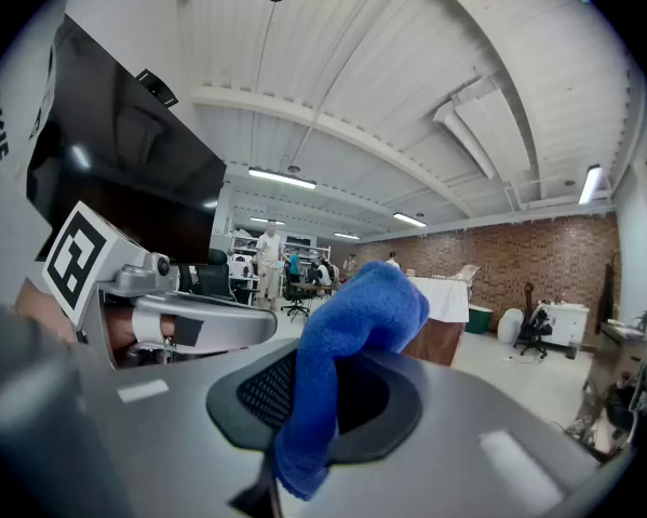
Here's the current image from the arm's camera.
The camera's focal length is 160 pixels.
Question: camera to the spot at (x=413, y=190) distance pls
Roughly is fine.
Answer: Estimated at 3.1 meters.

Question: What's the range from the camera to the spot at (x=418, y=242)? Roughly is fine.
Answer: It's about 4.7 meters away.

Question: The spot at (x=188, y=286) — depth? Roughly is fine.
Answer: I'd estimate 1.6 meters.

